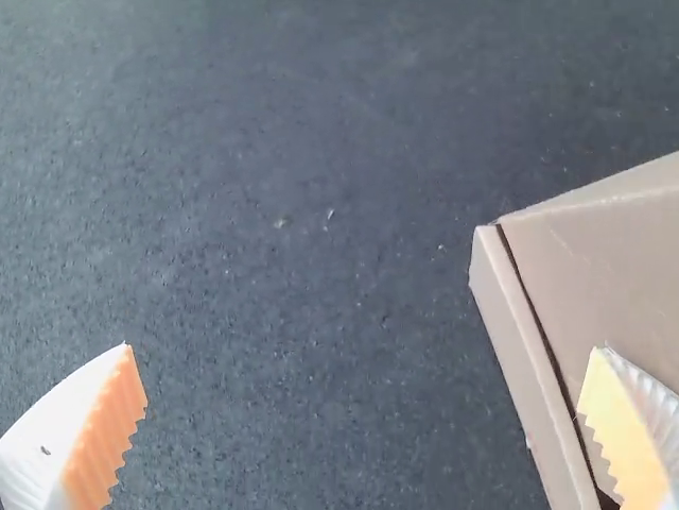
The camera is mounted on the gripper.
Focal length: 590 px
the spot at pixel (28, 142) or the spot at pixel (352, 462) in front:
the spot at pixel (352, 462)
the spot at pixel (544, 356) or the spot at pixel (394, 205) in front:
the spot at pixel (544, 356)
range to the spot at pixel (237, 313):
11.1 inches
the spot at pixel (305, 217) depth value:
11.4 inches
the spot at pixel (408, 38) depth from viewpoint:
12.3 inches
